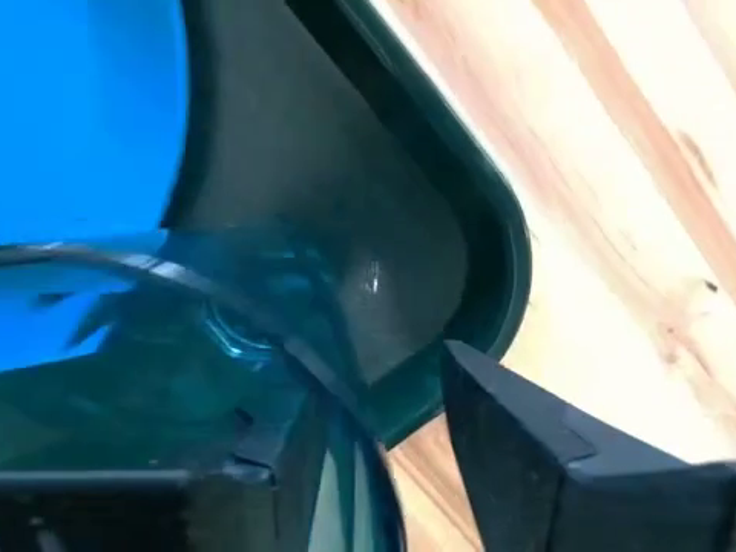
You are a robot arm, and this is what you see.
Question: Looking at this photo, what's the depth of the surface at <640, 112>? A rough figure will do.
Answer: Roughly 8 in

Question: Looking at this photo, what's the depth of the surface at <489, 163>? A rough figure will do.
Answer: Roughly 7 in

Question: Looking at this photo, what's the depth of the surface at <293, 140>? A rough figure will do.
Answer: Roughly 8 in

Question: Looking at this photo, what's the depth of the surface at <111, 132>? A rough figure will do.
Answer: Roughly 8 in

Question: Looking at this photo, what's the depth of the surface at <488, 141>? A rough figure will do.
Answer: Roughly 8 in

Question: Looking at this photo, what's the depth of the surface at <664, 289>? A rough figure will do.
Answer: Roughly 9 in

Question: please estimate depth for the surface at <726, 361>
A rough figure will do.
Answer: Roughly 9 in

